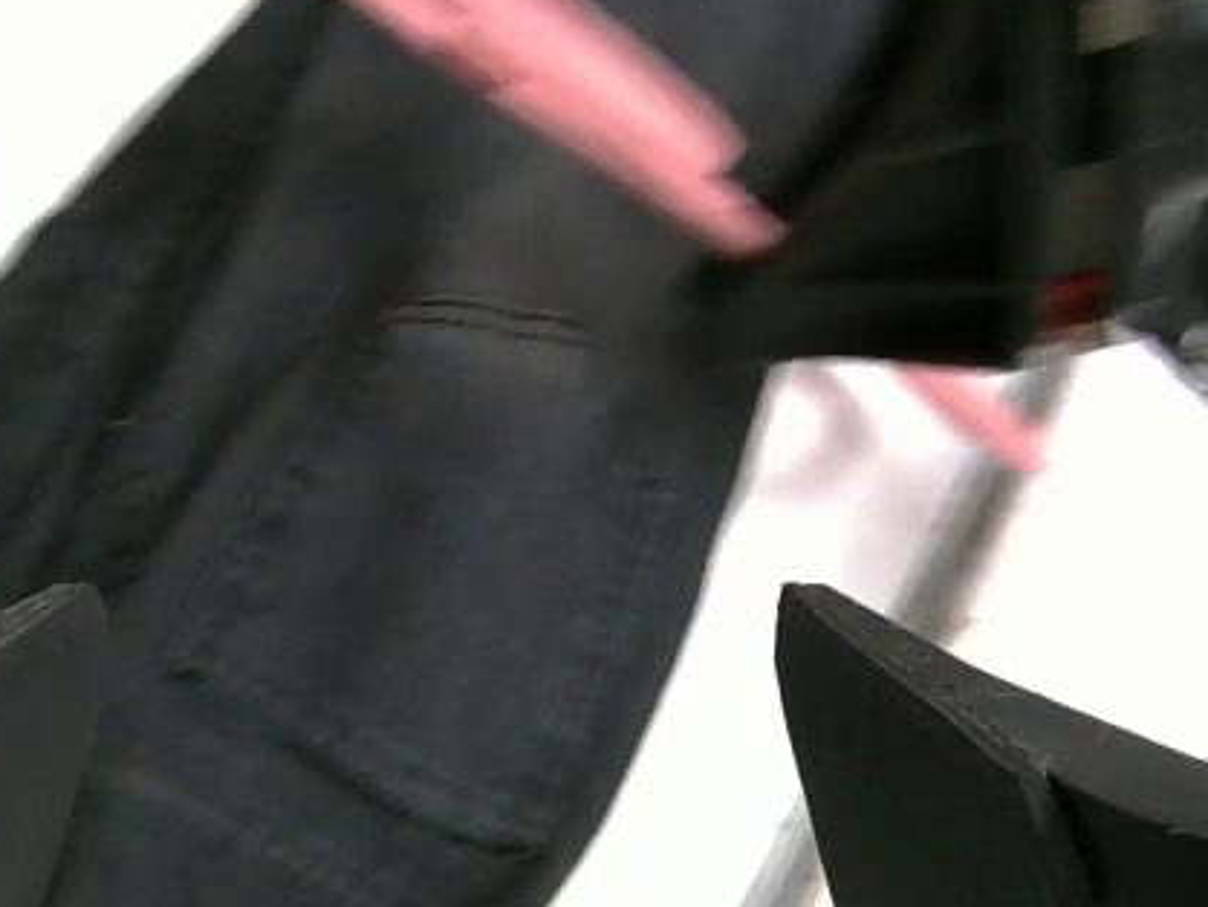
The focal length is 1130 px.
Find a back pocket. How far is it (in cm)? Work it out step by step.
Position in the image: (414, 593)
Opposite edges: (341, 780), (550, 320)
Size in pixels = √((550 - 341)² + (780 - 320)²) = 505 px
True size ≈ 14.0 cm
Depth = focal length · true size / size in pixels = 1130 · 14.0 / 505 = 31.3 cm
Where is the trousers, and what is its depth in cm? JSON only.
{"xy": [316, 385], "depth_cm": 29.3}
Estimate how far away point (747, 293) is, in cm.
27.7
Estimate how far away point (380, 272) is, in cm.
31.3
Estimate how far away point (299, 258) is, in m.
0.31
